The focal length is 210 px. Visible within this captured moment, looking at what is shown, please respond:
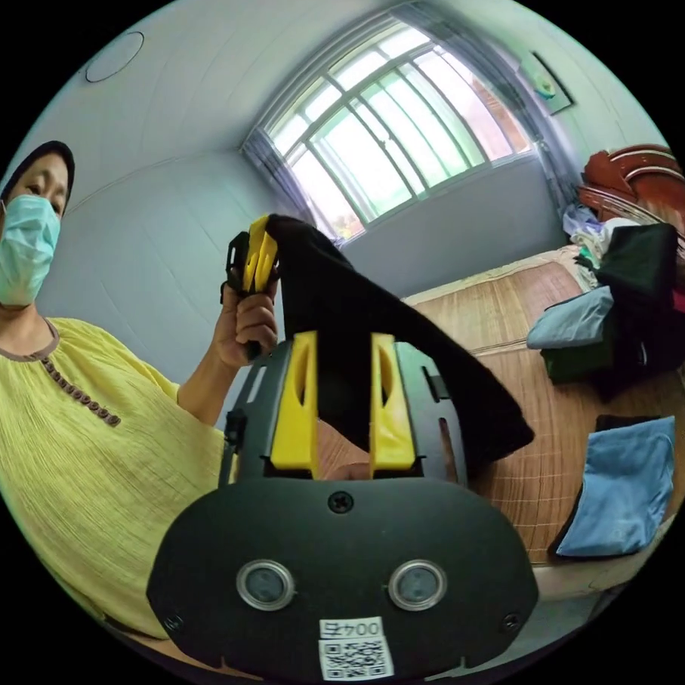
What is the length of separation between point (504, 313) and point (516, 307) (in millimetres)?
91

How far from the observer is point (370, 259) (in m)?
2.73

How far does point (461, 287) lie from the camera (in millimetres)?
1508

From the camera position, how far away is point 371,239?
8.352ft

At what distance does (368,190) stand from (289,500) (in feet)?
9.84

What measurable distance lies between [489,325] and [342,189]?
2.43 m

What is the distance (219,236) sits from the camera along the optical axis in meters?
2.00

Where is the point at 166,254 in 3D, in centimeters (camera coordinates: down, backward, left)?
(-87.6, -157.3, 174.9)

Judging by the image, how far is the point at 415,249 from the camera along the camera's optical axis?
231.6 centimetres

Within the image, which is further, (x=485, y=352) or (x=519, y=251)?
(x=519, y=251)

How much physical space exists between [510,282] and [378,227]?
5.771 feet

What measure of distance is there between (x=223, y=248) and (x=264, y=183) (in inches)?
54.16

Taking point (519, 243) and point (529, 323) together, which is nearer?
point (529, 323)

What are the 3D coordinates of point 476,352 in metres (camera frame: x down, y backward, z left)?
(0.048, -0.950, -0.678)

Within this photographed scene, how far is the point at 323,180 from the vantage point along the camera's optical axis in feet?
7.79

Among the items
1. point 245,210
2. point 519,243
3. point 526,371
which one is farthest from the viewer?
point 245,210

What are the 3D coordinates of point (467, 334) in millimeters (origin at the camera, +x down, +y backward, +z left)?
(-45, -1088, -716)

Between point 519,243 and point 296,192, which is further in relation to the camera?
point 296,192

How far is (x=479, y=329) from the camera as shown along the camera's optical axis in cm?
105.0

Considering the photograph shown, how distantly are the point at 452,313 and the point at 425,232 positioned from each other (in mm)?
1341

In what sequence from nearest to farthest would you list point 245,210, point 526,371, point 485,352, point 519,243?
point 526,371
point 485,352
point 519,243
point 245,210

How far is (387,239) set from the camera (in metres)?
2.44

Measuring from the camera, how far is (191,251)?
176.1 centimetres
